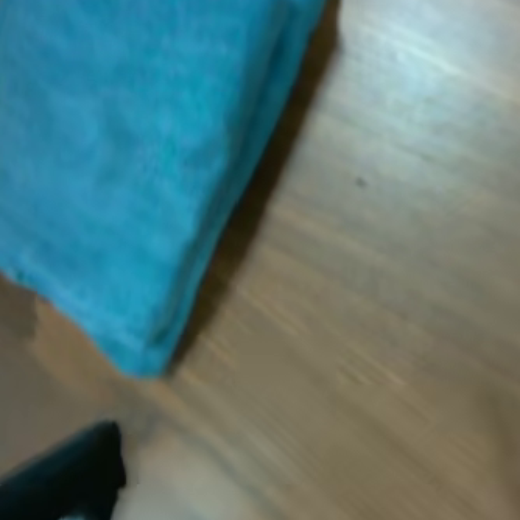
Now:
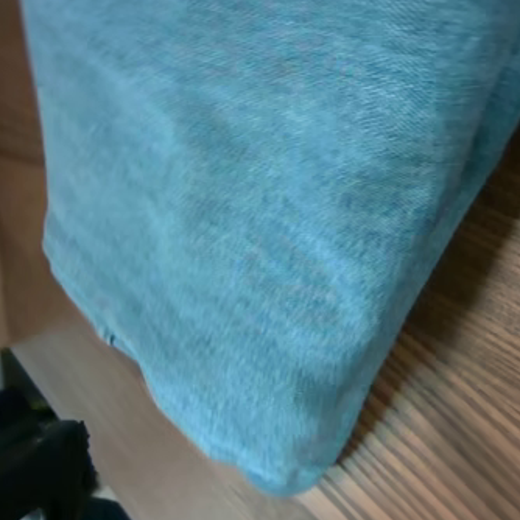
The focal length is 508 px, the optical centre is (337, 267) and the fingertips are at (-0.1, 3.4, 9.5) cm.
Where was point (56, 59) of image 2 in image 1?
[12, 84]
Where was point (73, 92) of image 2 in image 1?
[23, 106]
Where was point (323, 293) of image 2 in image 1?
[172, 214]
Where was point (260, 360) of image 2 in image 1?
[133, 257]
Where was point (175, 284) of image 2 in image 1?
[80, 223]
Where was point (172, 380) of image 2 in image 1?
[72, 283]
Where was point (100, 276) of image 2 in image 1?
[19, 229]
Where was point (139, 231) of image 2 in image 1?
[55, 194]
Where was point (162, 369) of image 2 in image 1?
[66, 278]
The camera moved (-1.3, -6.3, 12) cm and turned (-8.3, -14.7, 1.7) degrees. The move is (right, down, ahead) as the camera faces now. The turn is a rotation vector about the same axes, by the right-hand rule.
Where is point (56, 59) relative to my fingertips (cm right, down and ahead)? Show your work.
Same point in image 1: (12, 84)
Lens distortion: small
With the camera's turn undone = (12, 84) rotated by (8.3, 14.7, -1.7) degrees = (154, 32)
Shift in x = 154 - 56 = 98 px
Pixels from centre = 154 - 337 = -183 px
Depth = (focal length × move right - pixels from centre × move ahead) / shift = (508 × (-1.3) - (-183) × 12) / 98 = (-660.4 - (-2196)) / 98 = 1535.6 / 98 = 15.7 cm
Right of the camera = (x - centre x) × depth / focal length = (56 - 337) × 15.7 / 508 = -8.7 cm
Down from the camera = (y - centre y) × depth / focal length = (59 - 267) × 15.7 / 508 = -6.4 cm
Offset = (right, down, depth) - fingertips = (-8.7, -6.4, 15.7) - (-0.1, 3.4, 9.5) = (-8.6, -9.8, 6.2) cm
Between the fingers? no
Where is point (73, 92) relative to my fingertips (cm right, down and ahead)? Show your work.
Same point in image 1: (23, 106)
Lens distortion: small
With the camera's turn undone = (23, 106) rotated by (8.3, 14.7, -1.7) degrees = (165, 52)
Shift in x = 165 - 73 = 92 px
Pixels from centre = 165 - 337 = -172 px
Depth = (focal length × move right - pixels from centre × move ahead) / shift = (508 × (-1.3) - (-172) × 12) / 92 = (-660.4 - (-2064)) / 92 = 1403.6 / 92 = 15.3 cm
Right of the camera = (x - centre x) × depth / focal length = (73 - 337) × 15.3 / 508 = -8.0 cm
Down from the camera = (y - centre y) × depth / focal length = (92 - 267) × 15.3 / 508 = -5.3 cm
Offset = (right, down, depth) - fingertips = (-8.0, -5.3, 15.3) - (-0.1, 3.4, 9.5) = (-7.9, -8.7, 5.8) cm
Between the fingers? no
